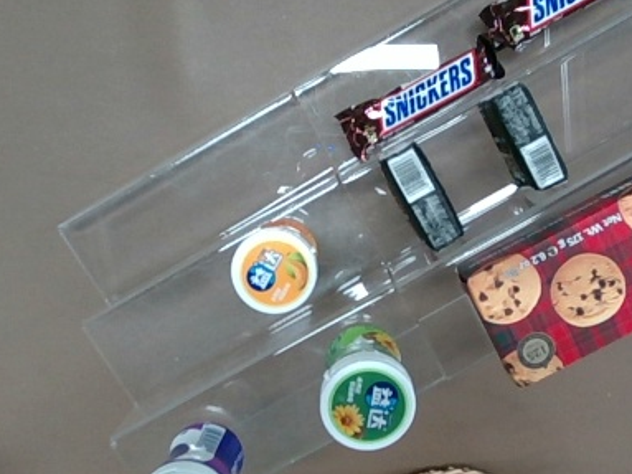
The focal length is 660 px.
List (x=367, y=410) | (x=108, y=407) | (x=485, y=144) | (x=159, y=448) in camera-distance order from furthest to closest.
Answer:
(x=108, y=407), (x=485, y=144), (x=159, y=448), (x=367, y=410)

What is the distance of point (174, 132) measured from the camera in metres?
0.575

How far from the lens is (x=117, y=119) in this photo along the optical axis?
578mm

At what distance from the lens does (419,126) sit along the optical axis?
1.601 ft

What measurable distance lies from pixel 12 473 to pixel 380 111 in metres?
0.479

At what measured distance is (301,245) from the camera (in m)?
0.400

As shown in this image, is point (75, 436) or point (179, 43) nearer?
point (179, 43)

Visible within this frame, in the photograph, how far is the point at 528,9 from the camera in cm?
47.7

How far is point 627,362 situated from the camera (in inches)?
22.65

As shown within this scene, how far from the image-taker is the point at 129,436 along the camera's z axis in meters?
0.523

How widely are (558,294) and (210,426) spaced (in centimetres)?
24.6

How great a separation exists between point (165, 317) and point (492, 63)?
346mm

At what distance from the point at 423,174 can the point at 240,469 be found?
24.1 cm

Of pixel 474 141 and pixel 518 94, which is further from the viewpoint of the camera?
pixel 474 141

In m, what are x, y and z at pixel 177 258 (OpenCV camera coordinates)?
(-0.121, 0.019, 0.585)

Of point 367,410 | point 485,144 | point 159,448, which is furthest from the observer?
point 485,144

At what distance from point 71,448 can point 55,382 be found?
0.214 ft

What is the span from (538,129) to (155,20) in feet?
1.091

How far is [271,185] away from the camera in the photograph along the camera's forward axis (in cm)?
57.2

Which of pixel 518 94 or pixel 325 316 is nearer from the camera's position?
pixel 518 94

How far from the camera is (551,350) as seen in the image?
0.408 m

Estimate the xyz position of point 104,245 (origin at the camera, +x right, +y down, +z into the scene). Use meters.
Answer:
(-0.182, 0.008, 0.588)

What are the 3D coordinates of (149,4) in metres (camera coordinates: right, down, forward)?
(-0.136, -0.192, 0.568)
